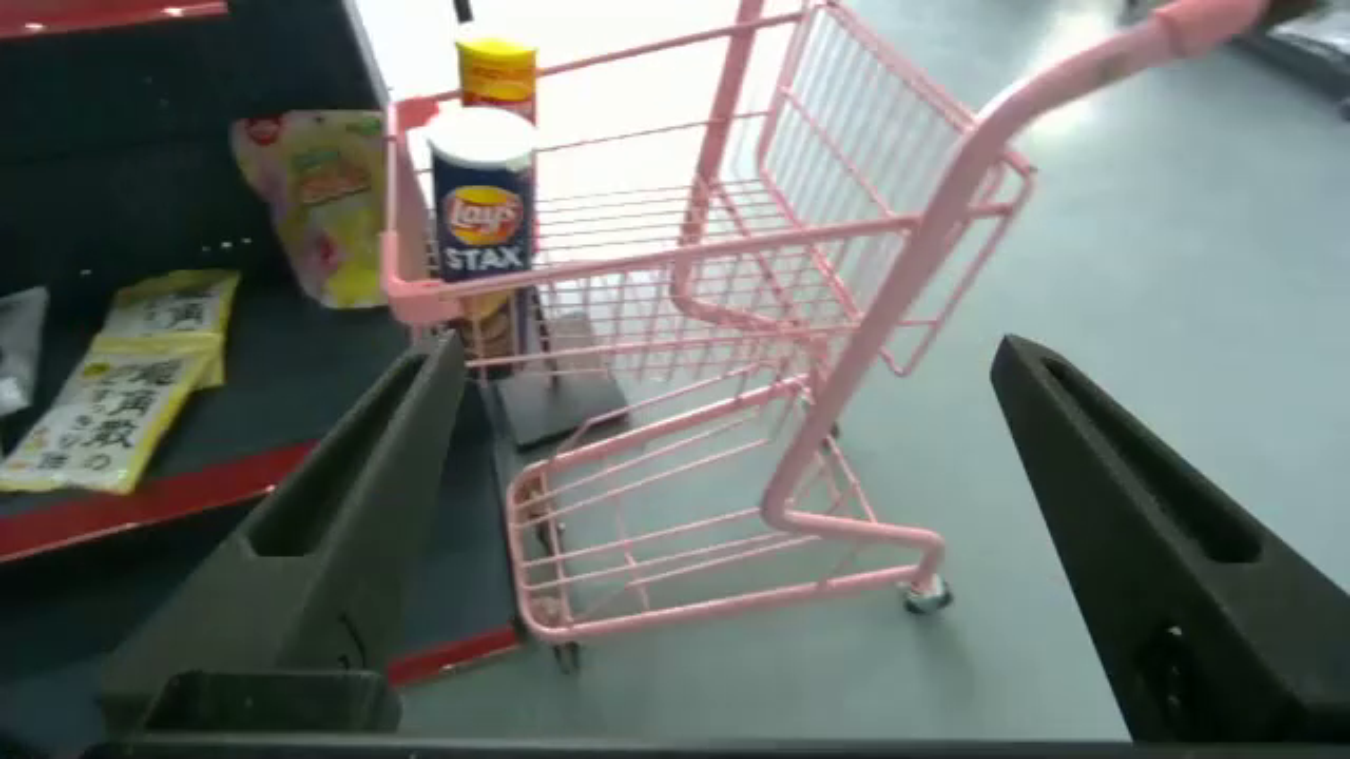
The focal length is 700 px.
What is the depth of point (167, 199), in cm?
74.9
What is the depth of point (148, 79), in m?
0.663
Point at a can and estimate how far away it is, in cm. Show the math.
Position in the image: (494, 55)
Edges: (460, 71), (534, 71)
Size in pixels = 534 - 460 = 74 px
Actual size: about 5.7 cm
Depth = focal length * actual size / size in pixels = 700 * 5.7 / 74 = 53.9 cm
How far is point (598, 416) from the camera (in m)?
1.308
